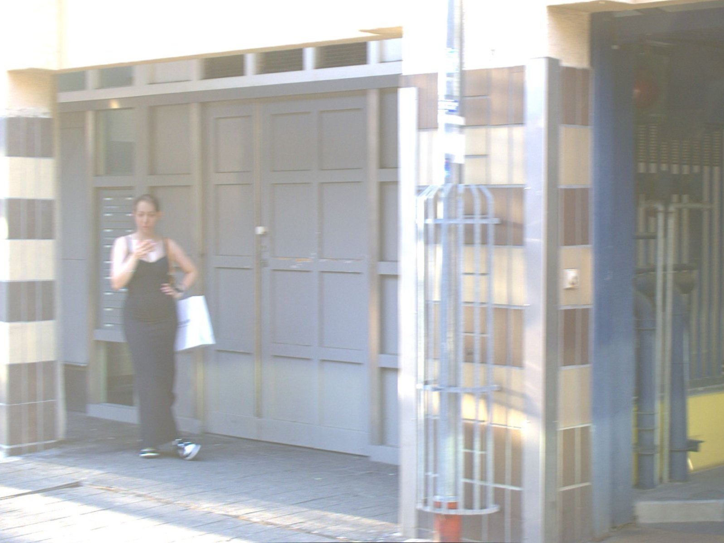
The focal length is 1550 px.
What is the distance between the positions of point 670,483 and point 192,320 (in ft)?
10.6

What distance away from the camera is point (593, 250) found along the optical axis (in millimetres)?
6542

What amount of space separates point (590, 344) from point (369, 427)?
286 centimetres

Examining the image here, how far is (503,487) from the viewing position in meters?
6.56

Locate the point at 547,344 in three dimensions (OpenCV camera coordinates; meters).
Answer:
(0.77, 0.30, 6.44)

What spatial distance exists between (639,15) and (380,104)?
2951mm

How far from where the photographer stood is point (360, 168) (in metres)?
9.19

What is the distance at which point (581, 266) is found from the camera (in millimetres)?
6481

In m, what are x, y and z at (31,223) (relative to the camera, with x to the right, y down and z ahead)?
(-1.97, -0.28, 9.27)

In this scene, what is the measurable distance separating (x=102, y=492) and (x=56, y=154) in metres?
2.16

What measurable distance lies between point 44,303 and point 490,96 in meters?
3.78

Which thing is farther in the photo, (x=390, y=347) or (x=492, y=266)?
(x=390, y=347)

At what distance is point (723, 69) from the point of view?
7502 millimetres

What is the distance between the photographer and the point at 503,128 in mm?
6589

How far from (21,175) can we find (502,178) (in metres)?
3.76

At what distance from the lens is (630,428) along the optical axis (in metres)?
6.83

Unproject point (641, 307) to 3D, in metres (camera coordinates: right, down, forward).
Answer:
(1.25, 0.16, 6.88)

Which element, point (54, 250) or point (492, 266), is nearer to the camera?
point (492, 266)

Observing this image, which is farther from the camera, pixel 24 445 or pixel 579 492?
pixel 24 445

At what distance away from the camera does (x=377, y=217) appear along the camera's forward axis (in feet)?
29.8

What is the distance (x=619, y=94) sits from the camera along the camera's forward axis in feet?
21.8
